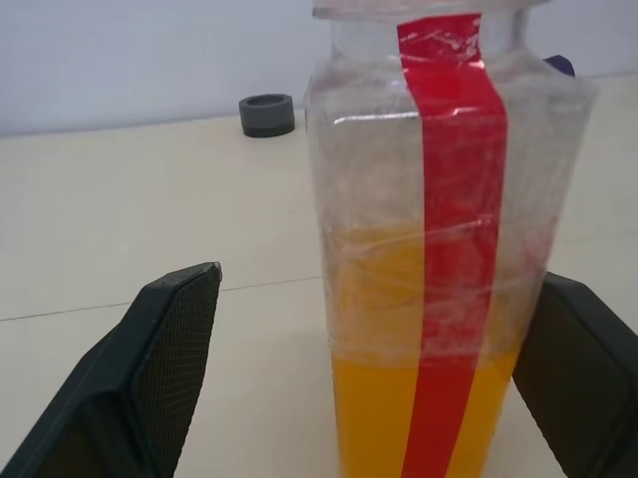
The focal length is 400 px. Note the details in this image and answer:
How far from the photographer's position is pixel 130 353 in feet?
0.197

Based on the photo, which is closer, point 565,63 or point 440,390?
point 440,390

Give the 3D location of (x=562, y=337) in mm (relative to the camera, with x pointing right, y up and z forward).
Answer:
(43, -17, 71)

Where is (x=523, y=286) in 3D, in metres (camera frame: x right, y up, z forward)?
(0.038, -0.008, 0.074)

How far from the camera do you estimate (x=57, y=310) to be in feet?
0.755

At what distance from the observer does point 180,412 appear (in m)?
0.072

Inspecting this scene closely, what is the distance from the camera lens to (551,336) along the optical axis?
7.4 cm

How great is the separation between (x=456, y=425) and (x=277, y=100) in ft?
1.507

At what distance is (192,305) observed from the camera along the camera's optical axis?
0.080 metres

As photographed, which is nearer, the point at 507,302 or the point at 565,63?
the point at 507,302

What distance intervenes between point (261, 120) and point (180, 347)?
0.413 meters

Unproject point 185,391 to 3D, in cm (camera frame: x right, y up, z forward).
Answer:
(-2.6, -2.8, 7.4)

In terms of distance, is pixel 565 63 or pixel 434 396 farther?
pixel 565 63

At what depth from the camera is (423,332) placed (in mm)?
75

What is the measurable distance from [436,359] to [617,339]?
2.9 centimetres

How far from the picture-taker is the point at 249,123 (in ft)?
1.494

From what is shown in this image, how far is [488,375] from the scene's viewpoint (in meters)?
0.079

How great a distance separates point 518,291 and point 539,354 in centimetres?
1.4

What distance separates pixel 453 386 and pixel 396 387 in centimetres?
1.1

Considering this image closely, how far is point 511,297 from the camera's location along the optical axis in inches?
2.91
